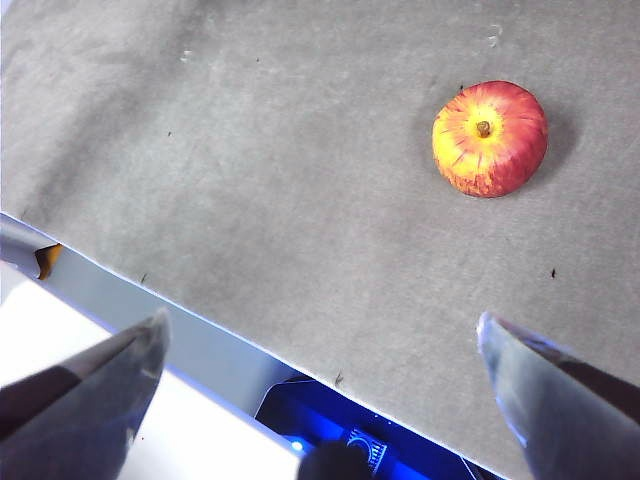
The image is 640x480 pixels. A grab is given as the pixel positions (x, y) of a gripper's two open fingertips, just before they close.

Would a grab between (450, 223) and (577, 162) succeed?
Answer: No

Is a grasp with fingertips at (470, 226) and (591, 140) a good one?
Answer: No

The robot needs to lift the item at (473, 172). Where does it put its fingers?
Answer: [[421, 162], [564, 133]]

